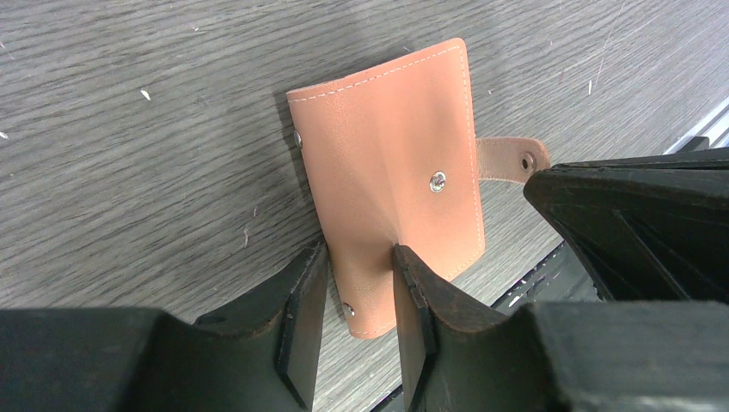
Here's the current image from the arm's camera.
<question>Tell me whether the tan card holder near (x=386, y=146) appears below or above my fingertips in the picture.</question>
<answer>Above</answer>
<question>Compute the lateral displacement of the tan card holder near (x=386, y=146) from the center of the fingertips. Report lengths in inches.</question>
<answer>Right: 0.4 in</answer>
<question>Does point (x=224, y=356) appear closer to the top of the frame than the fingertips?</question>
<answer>No</answer>
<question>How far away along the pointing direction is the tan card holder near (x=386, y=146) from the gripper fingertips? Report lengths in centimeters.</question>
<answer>2.1 cm</answer>
